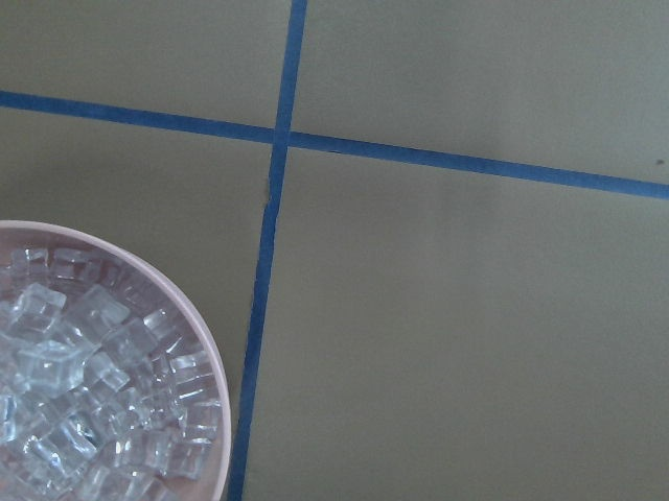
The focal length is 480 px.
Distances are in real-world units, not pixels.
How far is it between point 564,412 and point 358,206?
0.204 meters

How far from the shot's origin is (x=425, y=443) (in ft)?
1.090

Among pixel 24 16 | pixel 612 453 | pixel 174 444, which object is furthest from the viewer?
pixel 612 453

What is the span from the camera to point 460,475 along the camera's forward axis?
0.334 metres

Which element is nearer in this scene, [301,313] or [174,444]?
[174,444]

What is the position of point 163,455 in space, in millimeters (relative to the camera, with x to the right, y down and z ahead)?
(-98, 118, 274)

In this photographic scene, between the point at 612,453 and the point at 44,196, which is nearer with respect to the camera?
the point at 44,196

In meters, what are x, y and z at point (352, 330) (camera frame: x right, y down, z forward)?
(0.012, 0.055, 0.327)

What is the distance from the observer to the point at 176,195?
1.044 ft

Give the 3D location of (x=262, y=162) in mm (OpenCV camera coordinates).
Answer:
(-48, -57, 320)

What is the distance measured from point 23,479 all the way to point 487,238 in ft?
1.036

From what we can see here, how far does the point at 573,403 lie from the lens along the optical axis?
336 millimetres

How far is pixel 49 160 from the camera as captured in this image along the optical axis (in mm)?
314

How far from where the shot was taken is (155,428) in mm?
272

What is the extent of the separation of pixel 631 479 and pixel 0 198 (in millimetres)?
472

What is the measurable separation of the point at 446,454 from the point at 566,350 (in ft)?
0.359

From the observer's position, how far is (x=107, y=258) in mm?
268

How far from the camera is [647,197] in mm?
333

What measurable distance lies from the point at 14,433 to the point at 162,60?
240mm

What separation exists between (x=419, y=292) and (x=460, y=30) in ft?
0.582

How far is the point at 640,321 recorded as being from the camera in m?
0.336

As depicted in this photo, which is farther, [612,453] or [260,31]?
[612,453]

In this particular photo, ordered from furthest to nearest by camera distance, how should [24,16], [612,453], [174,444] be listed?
[612,453]
[24,16]
[174,444]
